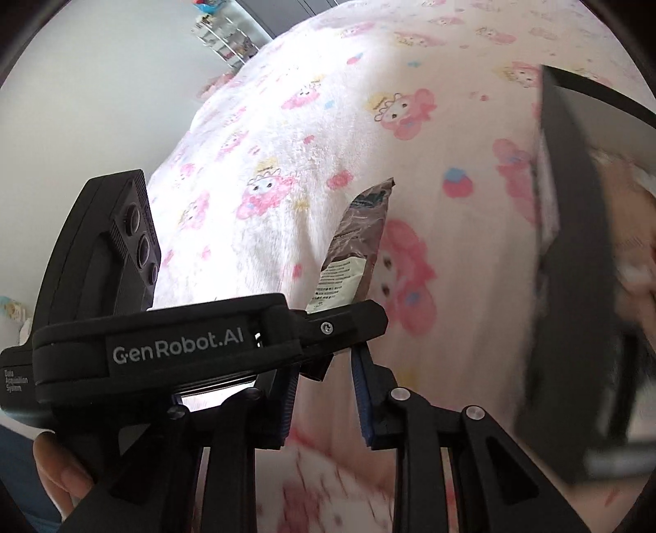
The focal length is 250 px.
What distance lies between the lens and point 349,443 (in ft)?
0.565

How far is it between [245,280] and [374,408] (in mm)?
251

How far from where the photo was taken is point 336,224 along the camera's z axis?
258 millimetres

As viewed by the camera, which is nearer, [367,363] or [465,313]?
[367,363]

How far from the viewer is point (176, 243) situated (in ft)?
1.429

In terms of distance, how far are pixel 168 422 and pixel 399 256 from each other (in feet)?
0.658

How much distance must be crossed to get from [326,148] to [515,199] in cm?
24.0

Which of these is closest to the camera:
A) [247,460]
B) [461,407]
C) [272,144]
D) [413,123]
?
[247,460]

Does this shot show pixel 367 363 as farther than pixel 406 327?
No

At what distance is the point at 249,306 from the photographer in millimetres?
81

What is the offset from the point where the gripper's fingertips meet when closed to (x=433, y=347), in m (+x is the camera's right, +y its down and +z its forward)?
(0.081, 0.014, 0.045)

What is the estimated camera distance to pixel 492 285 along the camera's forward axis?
0.164 meters

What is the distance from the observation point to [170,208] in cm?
53.1

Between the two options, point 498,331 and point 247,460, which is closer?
point 247,460

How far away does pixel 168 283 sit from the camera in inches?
16.01

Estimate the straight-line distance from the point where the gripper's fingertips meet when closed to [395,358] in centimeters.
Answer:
8.3

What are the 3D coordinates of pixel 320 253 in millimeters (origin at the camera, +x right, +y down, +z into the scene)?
(-4, -27, 255)

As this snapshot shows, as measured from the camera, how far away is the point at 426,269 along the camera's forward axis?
0.196m

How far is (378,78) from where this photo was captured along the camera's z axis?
30.6 cm

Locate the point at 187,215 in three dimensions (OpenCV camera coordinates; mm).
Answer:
(-280, -131, 451)

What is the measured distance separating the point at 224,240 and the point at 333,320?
0.297 meters

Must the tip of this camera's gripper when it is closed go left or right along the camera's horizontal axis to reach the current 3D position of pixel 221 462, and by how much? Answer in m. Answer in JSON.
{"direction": "left", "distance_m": 0.028}

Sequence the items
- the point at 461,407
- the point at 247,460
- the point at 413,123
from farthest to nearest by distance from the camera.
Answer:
the point at 413,123
the point at 461,407
the point at 247,460

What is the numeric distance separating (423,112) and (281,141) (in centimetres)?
22.8

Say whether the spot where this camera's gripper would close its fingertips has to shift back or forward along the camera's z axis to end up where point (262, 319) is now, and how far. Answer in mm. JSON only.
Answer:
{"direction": "back", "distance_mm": 46}

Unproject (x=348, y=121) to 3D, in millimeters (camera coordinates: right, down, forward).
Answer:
(33, -224, 307)

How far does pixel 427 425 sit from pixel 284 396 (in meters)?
0.050
